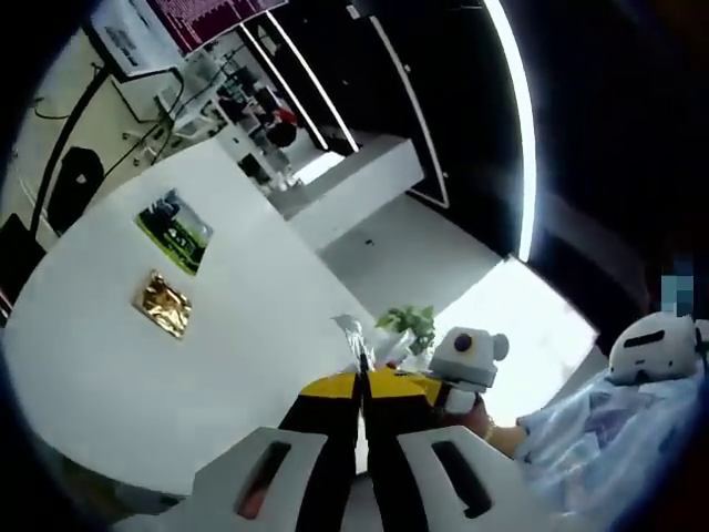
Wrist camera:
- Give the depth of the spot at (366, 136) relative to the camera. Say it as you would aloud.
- fourteen feet
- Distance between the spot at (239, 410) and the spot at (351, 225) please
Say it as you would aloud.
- eleven feet
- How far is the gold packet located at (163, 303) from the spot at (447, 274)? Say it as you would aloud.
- eleven feet
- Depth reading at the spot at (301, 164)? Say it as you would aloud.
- nineteen feet
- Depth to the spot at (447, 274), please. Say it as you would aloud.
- ten feet
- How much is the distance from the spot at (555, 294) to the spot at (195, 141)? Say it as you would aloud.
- fourteen feet
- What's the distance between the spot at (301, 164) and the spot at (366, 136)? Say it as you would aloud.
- seven feet
